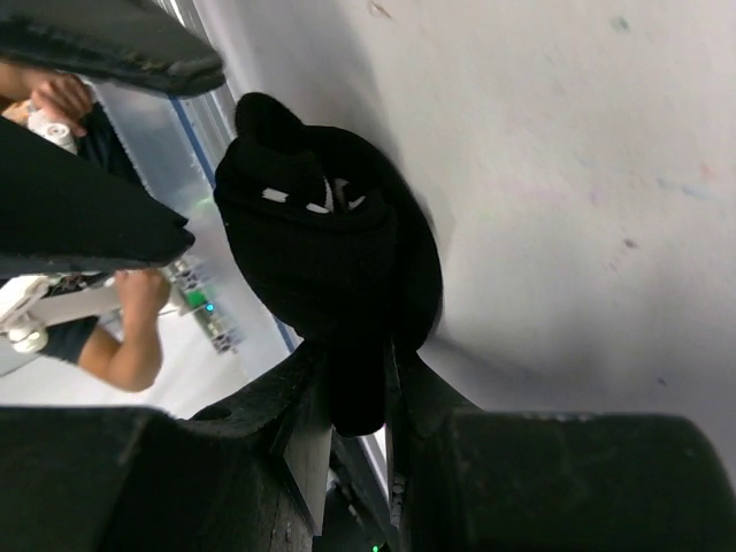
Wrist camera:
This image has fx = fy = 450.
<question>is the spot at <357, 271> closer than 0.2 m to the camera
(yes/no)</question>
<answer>yes</answer>
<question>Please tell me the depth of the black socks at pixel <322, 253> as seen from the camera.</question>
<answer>Depth: 0.106 m.</answer>
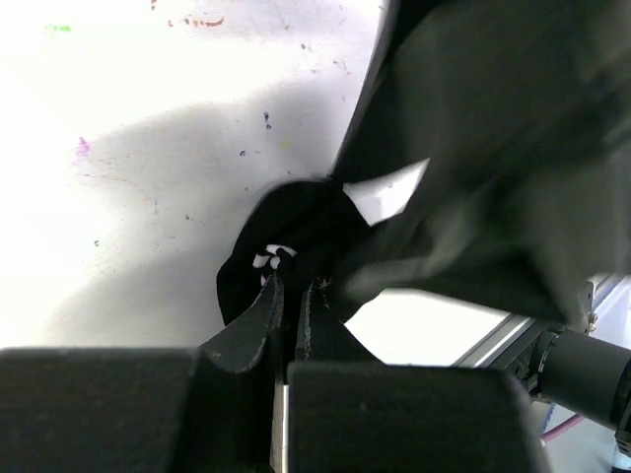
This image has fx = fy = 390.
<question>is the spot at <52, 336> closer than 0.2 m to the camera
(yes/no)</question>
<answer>yes</answer>
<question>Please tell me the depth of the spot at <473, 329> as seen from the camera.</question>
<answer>Depth: 0.272 m.</answer>
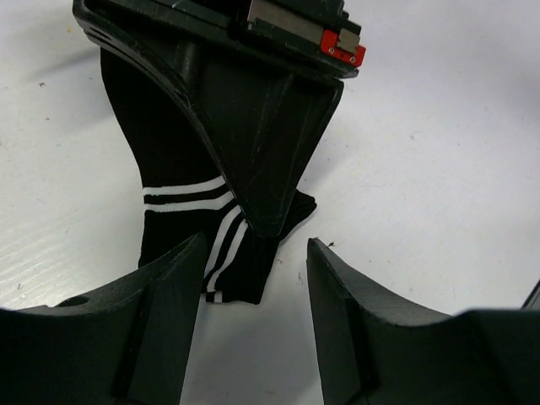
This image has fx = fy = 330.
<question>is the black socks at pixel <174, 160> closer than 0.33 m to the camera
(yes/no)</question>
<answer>yes</answer>
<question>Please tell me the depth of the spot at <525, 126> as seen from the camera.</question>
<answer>Depth: 0.303 m.</answer>
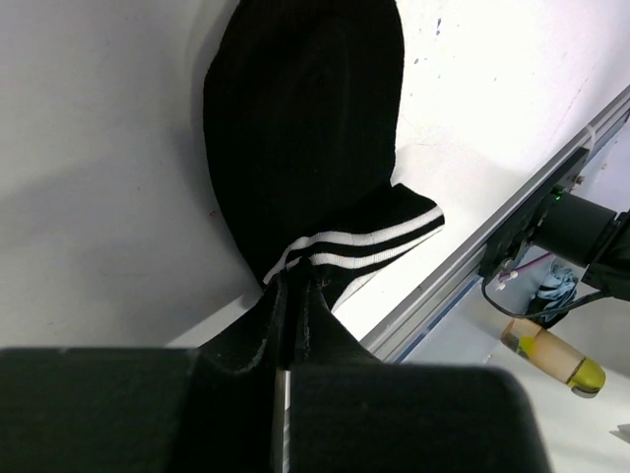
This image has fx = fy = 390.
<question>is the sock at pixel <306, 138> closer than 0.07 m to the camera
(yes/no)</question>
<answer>no</answer>
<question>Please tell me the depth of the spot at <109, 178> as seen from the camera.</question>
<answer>Depth: 0.094 m.</answer>
